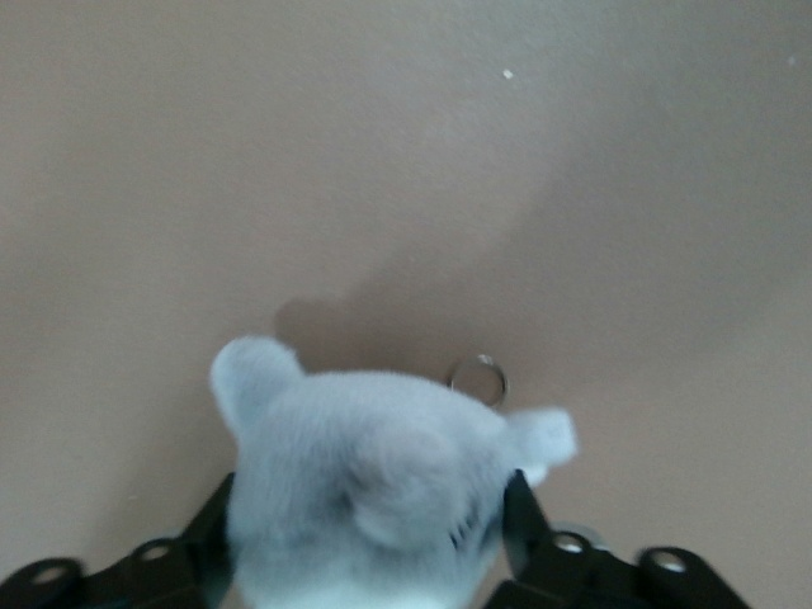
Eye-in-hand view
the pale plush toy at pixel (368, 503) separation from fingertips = 43 mm
